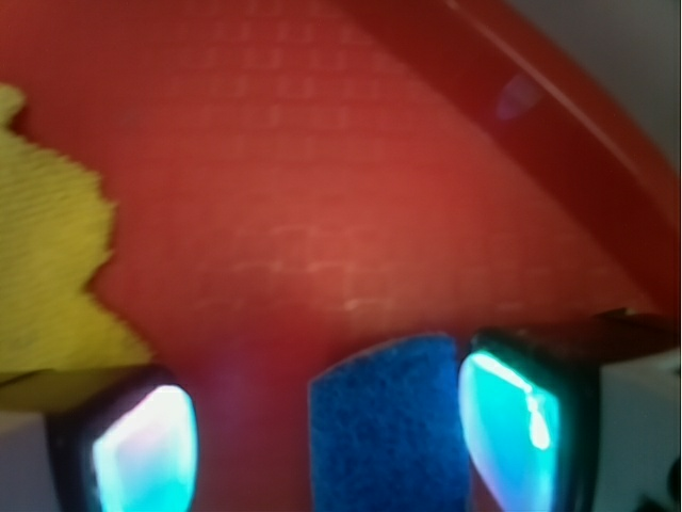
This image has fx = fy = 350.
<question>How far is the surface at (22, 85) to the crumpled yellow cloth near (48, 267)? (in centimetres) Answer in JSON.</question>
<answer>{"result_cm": 6.4}</answer>
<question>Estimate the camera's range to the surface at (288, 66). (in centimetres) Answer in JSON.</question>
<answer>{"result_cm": 11.0}</answer>
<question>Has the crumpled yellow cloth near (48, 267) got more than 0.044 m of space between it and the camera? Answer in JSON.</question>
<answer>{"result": true}</answer>
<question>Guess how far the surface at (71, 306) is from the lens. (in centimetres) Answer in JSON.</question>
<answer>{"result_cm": 9.4}</answer>
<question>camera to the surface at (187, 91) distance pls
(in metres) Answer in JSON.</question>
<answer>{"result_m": 0.108}</answer>
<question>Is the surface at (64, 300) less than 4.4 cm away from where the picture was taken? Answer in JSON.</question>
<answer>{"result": false}</answer>
